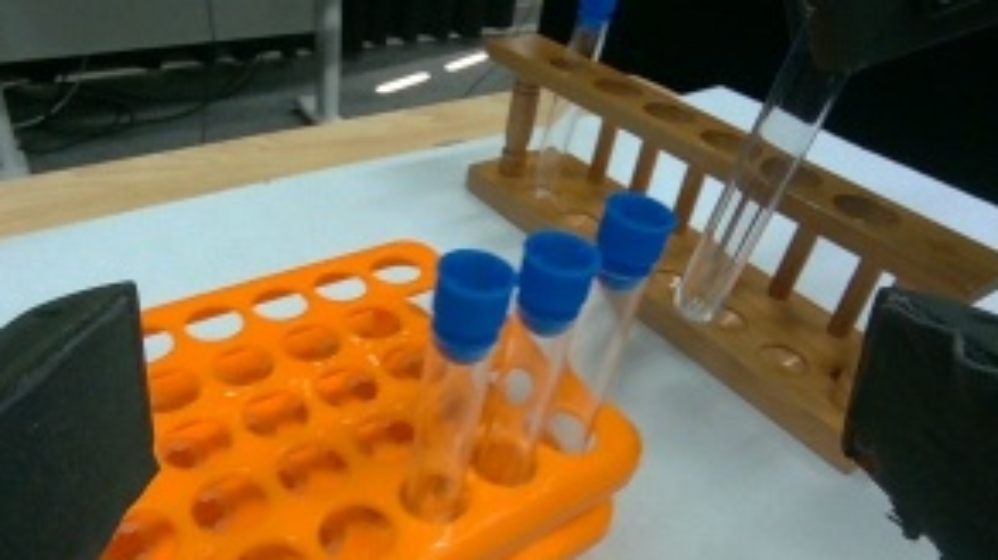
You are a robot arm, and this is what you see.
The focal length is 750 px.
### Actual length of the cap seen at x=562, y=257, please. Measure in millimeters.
21

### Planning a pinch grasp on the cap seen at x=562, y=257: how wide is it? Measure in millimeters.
13

